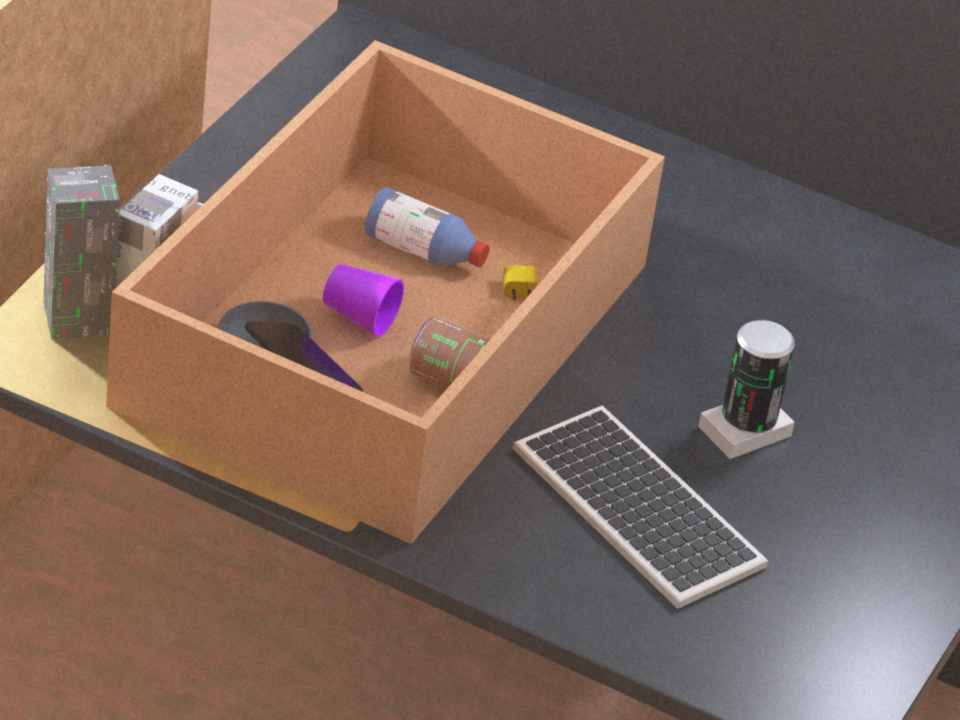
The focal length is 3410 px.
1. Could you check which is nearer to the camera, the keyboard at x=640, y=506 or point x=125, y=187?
The keyboard at x=640, y=506
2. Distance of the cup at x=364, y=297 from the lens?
4.0 m
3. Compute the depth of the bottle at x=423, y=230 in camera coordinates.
4.1 m
